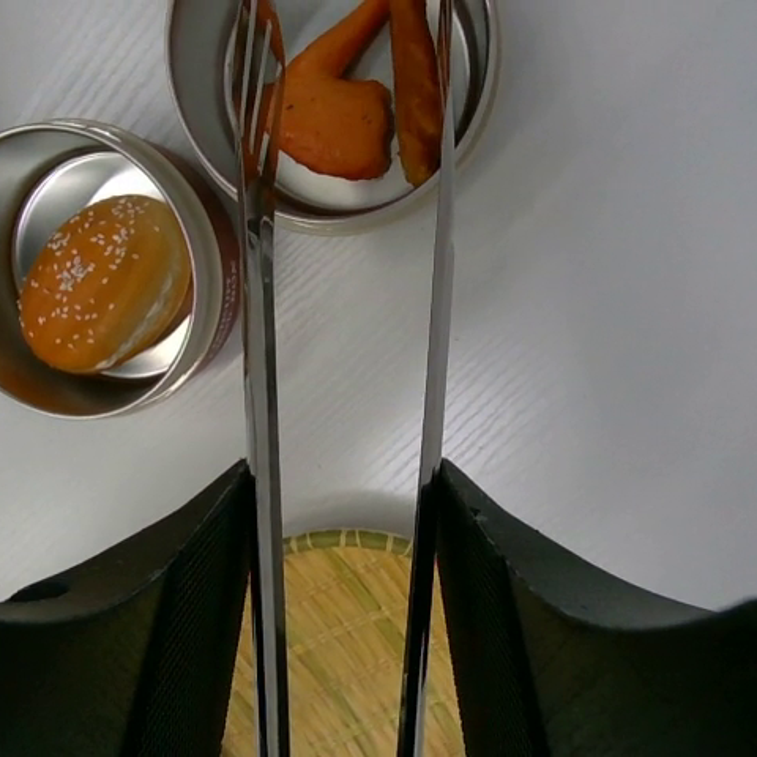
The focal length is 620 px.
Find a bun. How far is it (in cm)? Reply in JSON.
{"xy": [108, 284], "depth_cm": 22.6}
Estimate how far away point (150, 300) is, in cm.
23.9
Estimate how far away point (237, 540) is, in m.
0.111
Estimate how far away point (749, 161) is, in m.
0.238
